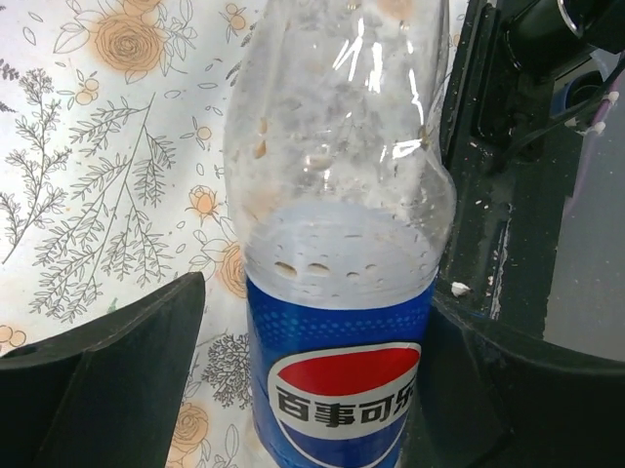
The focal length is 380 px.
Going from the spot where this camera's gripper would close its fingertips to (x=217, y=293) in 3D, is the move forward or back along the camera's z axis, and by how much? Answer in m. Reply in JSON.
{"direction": "forward", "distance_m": 0.102}

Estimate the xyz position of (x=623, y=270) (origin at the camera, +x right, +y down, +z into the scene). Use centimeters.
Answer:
(29.7, 3.1, 35.3)

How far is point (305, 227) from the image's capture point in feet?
0.24

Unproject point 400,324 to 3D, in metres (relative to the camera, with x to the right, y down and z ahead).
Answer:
(0.022, 0.020, 0.087)

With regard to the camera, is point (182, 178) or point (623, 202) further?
point (623, 202)

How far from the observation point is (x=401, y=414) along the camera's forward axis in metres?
0.11

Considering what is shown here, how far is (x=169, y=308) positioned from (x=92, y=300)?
0.14 m

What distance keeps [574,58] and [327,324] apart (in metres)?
0.35

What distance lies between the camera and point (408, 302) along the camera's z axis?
0.277 ft

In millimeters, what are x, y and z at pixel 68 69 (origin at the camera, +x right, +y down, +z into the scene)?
(-151, -108, 242)

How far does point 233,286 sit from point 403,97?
0.672 ft

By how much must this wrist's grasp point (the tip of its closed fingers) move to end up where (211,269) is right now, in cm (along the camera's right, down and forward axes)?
(-6.0, 0.3, 10.3)

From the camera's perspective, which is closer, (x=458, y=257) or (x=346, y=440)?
(x=346, y=440)

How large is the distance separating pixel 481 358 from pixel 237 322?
0.631 feet

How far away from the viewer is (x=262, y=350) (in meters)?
0.10

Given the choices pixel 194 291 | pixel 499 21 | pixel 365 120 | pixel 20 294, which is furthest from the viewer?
pixel 499 21

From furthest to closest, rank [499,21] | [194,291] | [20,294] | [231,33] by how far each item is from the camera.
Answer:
[499,21]
[231,33]
[20,294]
[194,291]

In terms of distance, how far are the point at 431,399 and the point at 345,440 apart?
0.105 ft

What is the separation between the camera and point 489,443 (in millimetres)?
78

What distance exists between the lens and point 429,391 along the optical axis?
116 millimetres

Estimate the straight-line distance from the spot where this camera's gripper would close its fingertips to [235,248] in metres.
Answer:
0.12

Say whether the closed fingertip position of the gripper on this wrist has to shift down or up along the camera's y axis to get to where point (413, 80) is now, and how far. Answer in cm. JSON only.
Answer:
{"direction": "up", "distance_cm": 4.7}

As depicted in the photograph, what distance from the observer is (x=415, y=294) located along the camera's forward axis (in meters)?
0.09

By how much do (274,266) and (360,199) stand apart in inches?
0.89

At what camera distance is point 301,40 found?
69 millimetres

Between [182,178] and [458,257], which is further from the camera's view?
[458,257]

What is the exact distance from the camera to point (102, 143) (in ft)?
0.80
